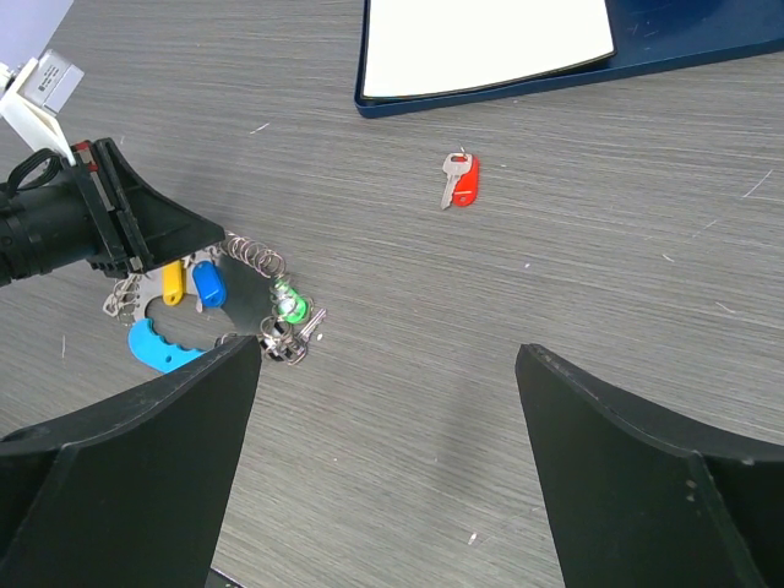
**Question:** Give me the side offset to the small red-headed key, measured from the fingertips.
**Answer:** Right by 62 mm.

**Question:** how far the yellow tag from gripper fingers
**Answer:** 354 mm.

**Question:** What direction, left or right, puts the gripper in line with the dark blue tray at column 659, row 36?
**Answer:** Right.

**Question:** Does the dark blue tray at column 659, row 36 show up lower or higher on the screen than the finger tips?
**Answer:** Higher.

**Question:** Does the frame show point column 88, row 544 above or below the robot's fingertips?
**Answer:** Below.

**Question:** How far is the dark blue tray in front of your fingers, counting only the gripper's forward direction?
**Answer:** 326 mm.

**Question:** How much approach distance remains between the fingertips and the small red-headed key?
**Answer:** 234 mm.

